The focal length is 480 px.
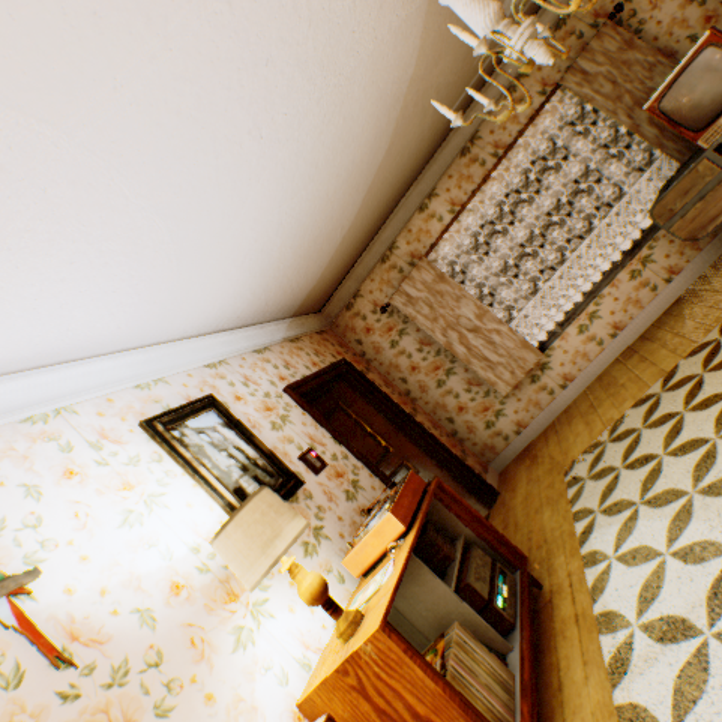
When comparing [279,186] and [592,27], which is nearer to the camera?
[279,186]

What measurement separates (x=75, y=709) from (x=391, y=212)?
18.2 ft

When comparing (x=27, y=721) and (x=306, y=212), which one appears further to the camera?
(x=306, y=212)

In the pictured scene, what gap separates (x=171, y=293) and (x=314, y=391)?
206 centimetres

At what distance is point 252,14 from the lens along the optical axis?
2.17 meters

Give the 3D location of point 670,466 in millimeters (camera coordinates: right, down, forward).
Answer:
(1899, 640, 3068)

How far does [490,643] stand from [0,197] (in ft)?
10.4

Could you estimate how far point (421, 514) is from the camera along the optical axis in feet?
9.93

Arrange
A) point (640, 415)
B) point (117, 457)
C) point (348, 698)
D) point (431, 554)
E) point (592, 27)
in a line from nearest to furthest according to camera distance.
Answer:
point (348, 698) → point (117, 457) → point (431, 554) → point (640, 415) → point (592, 27)

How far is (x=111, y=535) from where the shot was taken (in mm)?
2352

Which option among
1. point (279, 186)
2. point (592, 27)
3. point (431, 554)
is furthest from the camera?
point (592, 27)

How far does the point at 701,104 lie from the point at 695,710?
4.43m

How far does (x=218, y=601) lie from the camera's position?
2454mm

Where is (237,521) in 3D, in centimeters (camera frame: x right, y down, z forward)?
(-58, 75, 228)

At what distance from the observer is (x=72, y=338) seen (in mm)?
2772

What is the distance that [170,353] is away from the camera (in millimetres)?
3701

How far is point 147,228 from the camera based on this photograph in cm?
263

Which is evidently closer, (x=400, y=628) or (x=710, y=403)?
(x=400, y=628)

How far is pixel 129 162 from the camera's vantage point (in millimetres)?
2201

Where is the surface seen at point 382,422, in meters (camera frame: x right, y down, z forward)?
(0.24, 0.72, 5.77)

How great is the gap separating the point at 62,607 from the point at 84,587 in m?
0.12

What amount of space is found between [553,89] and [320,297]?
11.8ft

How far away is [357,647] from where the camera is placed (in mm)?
2092
